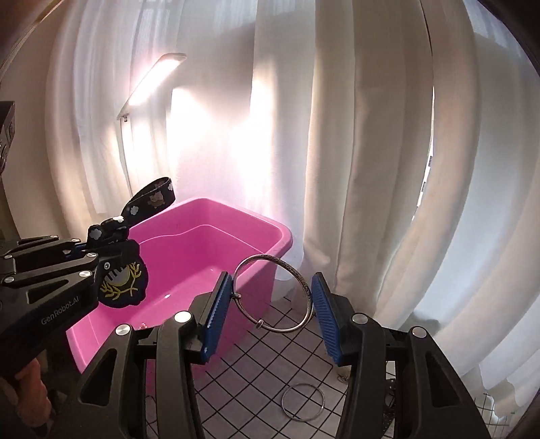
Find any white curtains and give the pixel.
(354,152)
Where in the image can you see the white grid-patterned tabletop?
(256,364)
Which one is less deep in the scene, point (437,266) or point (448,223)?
That would be point (448,223).
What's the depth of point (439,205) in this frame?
17.3 cm from the camera.
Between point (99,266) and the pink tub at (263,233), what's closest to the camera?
point (99,266)
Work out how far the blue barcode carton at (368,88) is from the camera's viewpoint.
I can't spot any blue barcode carton.
